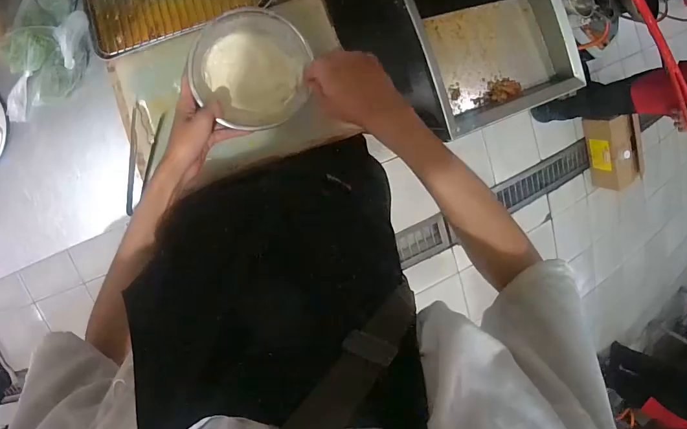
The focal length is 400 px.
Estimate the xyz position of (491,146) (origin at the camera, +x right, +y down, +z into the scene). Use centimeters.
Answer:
(66.8, -29.0, 168.6)

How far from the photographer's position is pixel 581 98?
1725 millimetres

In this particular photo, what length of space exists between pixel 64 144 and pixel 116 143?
99 mm

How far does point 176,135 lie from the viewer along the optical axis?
0.453 m

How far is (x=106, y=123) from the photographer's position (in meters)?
0.542

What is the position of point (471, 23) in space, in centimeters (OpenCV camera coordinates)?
(28.0, -38.7, 73.6)

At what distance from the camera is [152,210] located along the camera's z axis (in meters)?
0.437

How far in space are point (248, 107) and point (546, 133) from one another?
1.639 meters

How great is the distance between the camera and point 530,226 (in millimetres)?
1835

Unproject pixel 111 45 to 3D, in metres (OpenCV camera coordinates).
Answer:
(-0.361, -0.266, 0.510)

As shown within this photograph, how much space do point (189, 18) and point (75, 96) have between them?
22.9 cm

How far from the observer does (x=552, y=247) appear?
6.066 ft

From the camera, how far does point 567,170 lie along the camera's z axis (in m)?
1.840

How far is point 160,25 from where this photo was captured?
52.9 centimetres

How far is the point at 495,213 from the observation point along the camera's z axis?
0.428 meters
